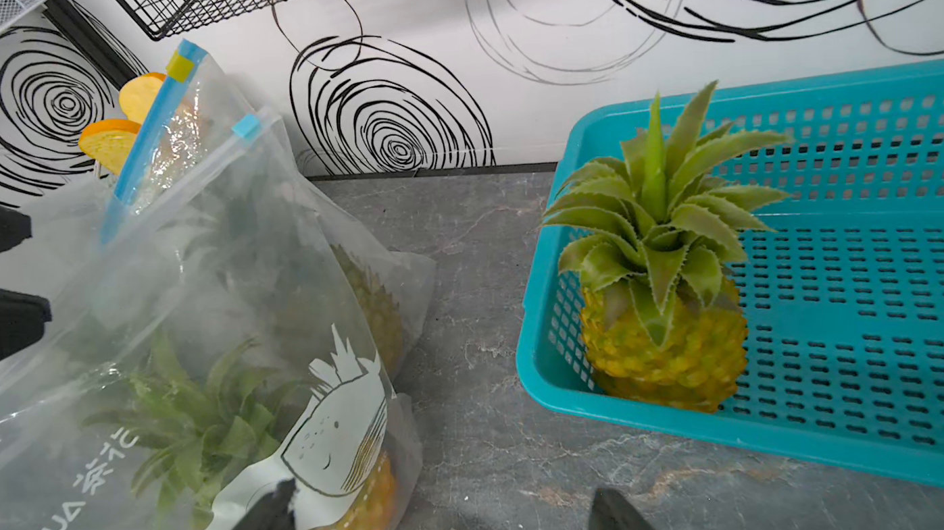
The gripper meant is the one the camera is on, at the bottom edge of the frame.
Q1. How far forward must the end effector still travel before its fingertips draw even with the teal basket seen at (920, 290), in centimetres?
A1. 21.2 centimetres

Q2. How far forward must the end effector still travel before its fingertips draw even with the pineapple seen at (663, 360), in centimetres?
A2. 14.7 centimetres

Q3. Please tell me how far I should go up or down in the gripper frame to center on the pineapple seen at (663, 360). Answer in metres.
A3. 0.081 metres down

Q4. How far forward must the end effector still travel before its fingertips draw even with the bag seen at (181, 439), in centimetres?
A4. 11.1 centimetres

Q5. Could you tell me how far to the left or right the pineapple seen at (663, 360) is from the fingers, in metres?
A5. 0.127 metres right

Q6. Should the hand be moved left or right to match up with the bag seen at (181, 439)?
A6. Left

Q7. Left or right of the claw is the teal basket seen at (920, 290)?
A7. Right

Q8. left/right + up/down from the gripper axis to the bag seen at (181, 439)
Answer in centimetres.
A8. 14.0 centimetres left; 10.3 centimetres down

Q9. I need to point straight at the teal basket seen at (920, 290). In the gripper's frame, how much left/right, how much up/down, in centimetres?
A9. 33.4 centimetres right; 7.5 centimetres down

